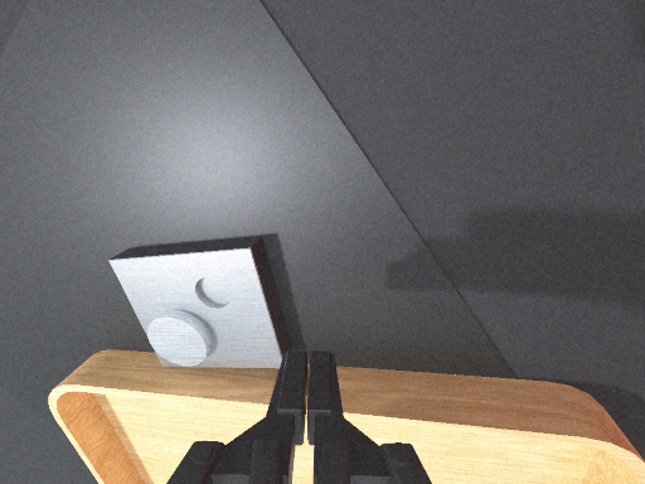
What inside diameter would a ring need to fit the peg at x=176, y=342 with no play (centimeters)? about 3 centimetres
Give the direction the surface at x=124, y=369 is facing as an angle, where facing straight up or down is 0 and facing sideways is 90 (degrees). about 90°
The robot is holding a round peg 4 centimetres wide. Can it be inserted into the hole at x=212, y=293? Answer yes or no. no
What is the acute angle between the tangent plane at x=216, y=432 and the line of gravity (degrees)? about 90°
